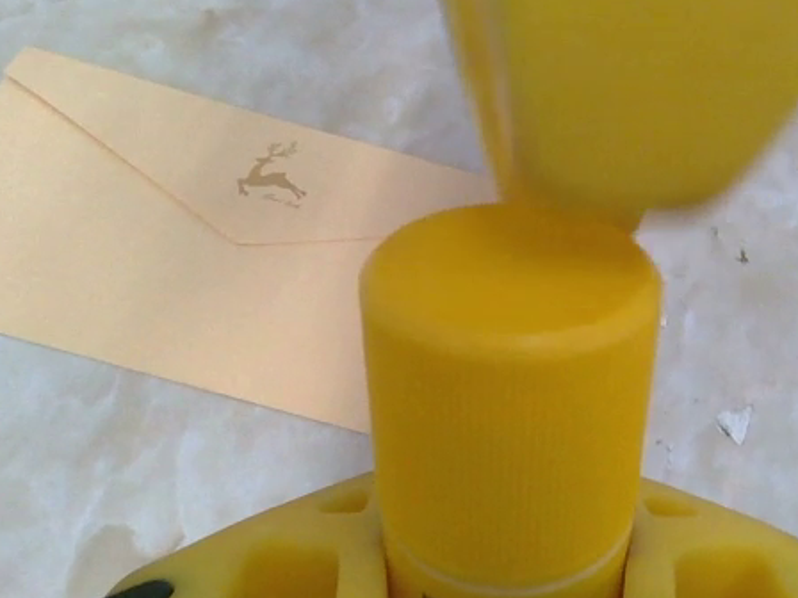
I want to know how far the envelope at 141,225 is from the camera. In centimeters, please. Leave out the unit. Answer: 25.4
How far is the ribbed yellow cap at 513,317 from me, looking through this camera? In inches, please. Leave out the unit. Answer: 2.0
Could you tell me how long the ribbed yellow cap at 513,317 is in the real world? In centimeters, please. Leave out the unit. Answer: 3.2
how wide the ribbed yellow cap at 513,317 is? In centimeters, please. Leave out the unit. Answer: 2.2
